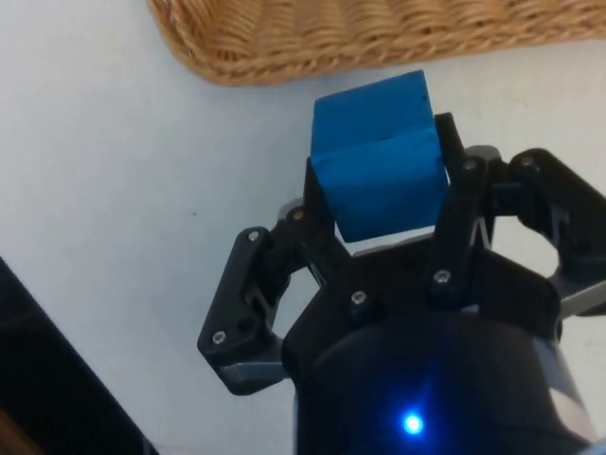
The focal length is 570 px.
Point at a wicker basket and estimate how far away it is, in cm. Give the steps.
Position in the image: (234, 42)
Endpoints: (168, 42), (551, 42)
Apparent size = 551 − 168 = 383 px
Real size ≈ 18.2 cm
Distance from the camera = focal length × real size ÷ apparent size = 570 × 18.2 ÷ 383 = 27.1 cm
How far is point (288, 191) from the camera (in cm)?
41.1
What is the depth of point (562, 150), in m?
0.375
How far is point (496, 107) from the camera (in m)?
0.360
